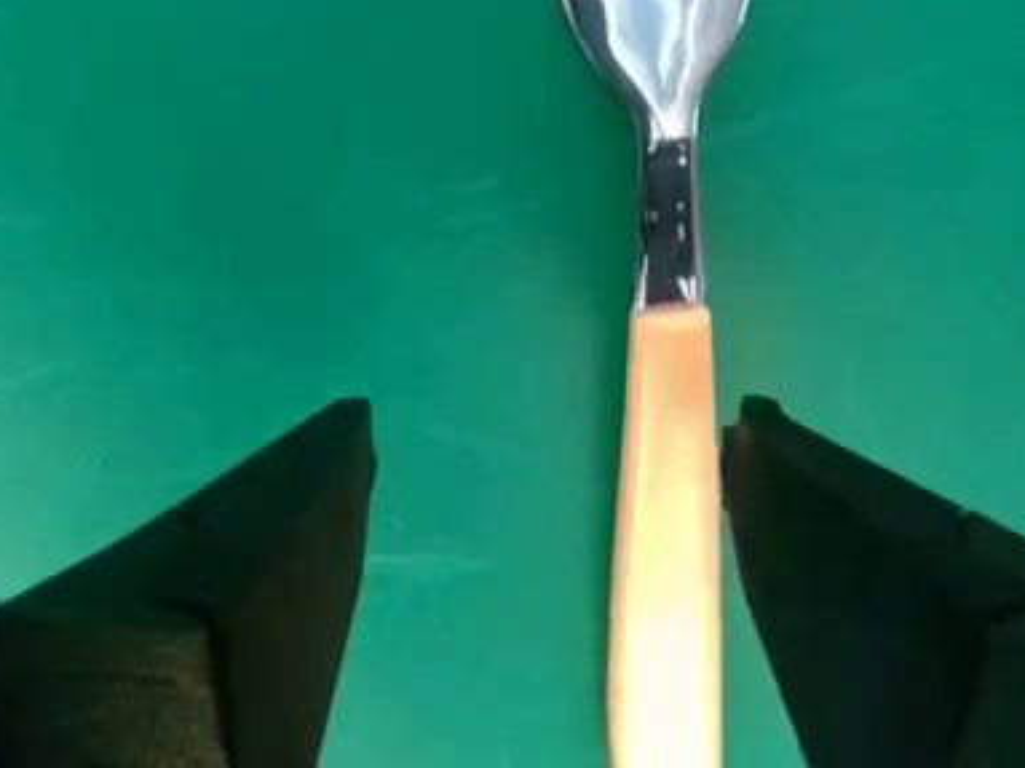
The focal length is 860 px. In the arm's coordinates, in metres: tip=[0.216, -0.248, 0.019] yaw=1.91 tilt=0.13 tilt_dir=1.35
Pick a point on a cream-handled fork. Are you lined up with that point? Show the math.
Cream-handled fork: pixel (659, 314)
Where the gripper would land: (520, 365)
Offset right in the image ~ 0.016 m
Offset up in the image ~ 0.012 m
Image right, in the arm's axes = (cos(yaw), sin(yaw)) = (cos(1.91), sin(1.91)) = (-0.333, 0.943)
Image up, in the arm's axes = (-sin(yaw), cos(yaw)) = (-0.943, -0.333)
Move = offset right * image right + offset up * image up = 0.016 * (-0.333, 0.943) + 0.012 * (-0.943, -0.333) = (-0.017, 0.011) m
Goal = tip + move = (0.216, -0.248) + (-0.017, 0.011) = (0.199, -0.237) m
Distance to move = sqrt((-0.017)**2 + 0.011**2) = 0.02025 m
Lined up (within 0.02 m)? 0.02025 >= 0.02, so no
